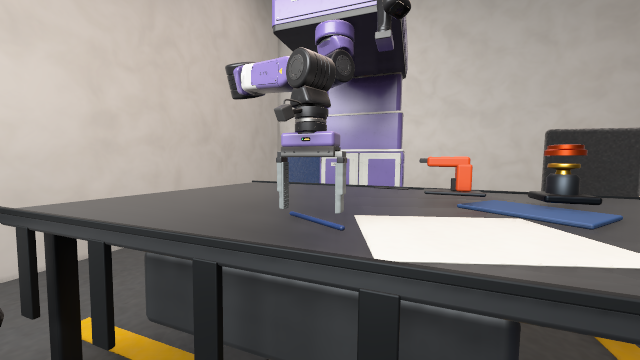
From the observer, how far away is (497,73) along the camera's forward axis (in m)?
4.086

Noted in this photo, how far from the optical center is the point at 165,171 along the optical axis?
2.953 m

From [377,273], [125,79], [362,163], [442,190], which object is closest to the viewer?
[377,273]

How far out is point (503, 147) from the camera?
4115mm

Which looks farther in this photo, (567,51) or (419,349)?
(567,51)

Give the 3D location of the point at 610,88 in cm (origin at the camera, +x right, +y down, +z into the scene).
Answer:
(414.7, -130.6, 363.1)

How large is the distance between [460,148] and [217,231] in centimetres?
469.3

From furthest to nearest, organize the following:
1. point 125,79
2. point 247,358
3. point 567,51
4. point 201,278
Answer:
point 567,51 → point 125,79 → point 247,358 → point 201,278

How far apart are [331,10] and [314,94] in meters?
0.622

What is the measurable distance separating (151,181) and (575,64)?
595.3 cm

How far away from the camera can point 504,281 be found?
253 mm

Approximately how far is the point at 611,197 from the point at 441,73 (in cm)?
395.2

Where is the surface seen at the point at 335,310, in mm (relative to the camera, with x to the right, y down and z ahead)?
(30, 252, 491)

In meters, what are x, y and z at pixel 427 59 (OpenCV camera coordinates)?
(1.870, -2.097, 4.426)

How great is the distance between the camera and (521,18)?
155.07 inches

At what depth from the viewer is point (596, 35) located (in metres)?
3.651

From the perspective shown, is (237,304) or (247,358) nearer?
(237,304)

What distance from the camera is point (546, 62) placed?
12.676ft

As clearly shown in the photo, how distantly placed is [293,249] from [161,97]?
3.253 m

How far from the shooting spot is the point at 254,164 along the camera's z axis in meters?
4.596

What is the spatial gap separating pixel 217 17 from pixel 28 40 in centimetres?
228.0

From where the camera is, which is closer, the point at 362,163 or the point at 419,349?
the point at 419,349

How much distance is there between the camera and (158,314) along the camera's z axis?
0.664 m
